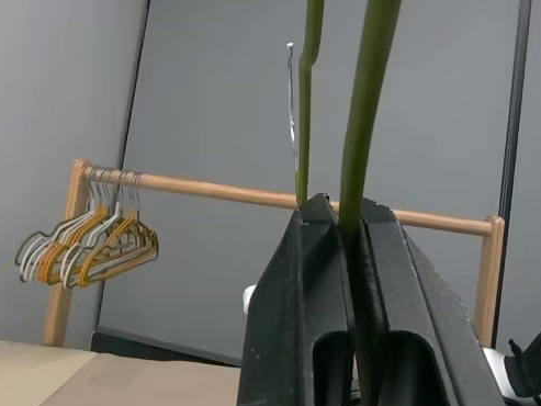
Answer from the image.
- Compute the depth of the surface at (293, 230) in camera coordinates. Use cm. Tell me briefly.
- In this image, the depth of the surface at (293, 230) is roughly 8.1 centimetres.
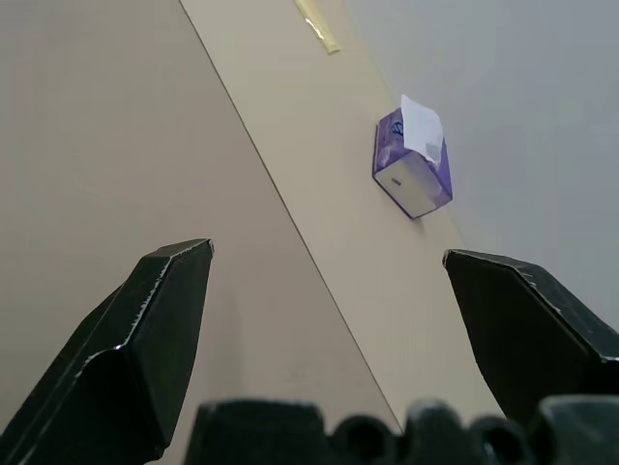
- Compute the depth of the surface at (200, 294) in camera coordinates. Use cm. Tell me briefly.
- In this image, the depth of the surface at (200, 294) is roughly 9.4 centimetres.
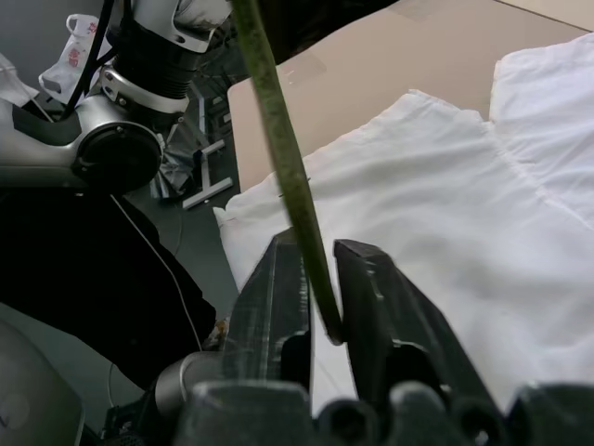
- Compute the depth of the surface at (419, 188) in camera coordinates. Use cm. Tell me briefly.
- In this image, the depth of the surface at (419, 188) is roughly 32.3 centimetres.
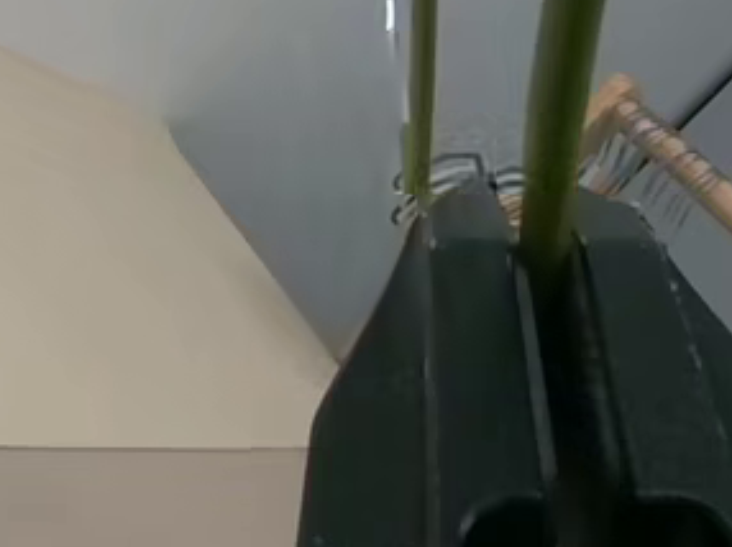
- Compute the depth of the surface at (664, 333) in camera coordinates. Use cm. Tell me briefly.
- In this image, the depth of the surface at (664, 333) is roughly 7.0 centimetres.
